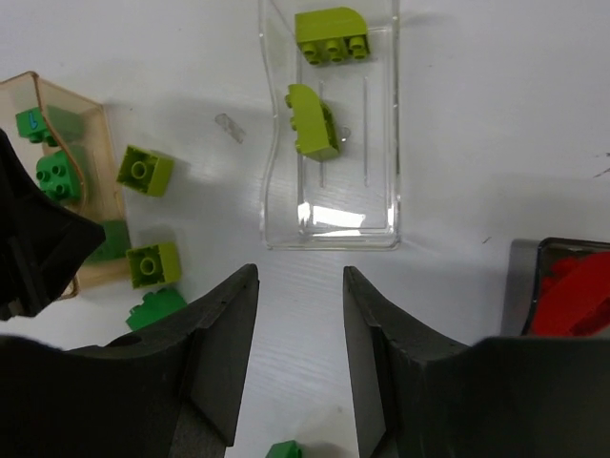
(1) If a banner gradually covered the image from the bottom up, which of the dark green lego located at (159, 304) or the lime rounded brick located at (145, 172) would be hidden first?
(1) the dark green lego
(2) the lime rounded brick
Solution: 1
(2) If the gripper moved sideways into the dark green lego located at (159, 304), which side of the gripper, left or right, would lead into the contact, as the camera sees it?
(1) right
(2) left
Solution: 2
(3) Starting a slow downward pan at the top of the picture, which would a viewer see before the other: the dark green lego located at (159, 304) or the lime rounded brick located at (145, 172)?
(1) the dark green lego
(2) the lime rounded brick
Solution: 2
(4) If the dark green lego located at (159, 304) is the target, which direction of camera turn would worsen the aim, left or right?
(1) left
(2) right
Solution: 2
